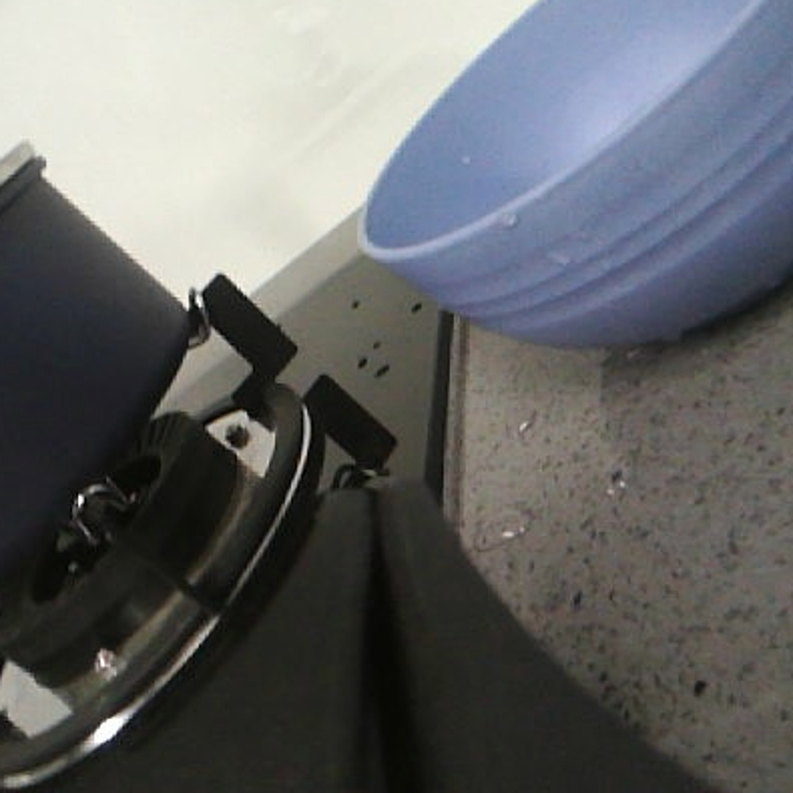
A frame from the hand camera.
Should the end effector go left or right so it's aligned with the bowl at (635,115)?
right
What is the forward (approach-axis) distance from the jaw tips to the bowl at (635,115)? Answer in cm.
~8.8cm
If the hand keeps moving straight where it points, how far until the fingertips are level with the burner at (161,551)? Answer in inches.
~7.0in
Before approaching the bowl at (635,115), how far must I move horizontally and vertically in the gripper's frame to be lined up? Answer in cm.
right by 4.9cm; up by 3.6cm
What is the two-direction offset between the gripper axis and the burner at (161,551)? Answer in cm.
left by 7.1cm; down by 12.4cm
